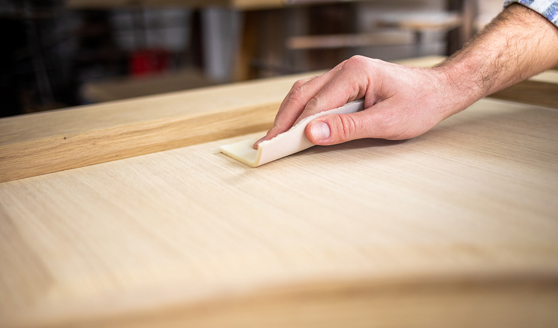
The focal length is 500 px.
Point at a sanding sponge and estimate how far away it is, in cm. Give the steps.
Location: (281, 141)
Edges: (235, 159), (362, 106)
Apparent size = √((362 - 235)² + (159 - 106)²) = 138 px
True size ≈ 11.0 cm
Distance from the camera = focal length · true size / apparent size = 500 · 11.0 / 138 = 39.9 cm
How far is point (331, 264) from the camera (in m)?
0.275
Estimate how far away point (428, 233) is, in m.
0.295
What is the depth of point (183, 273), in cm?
27.4
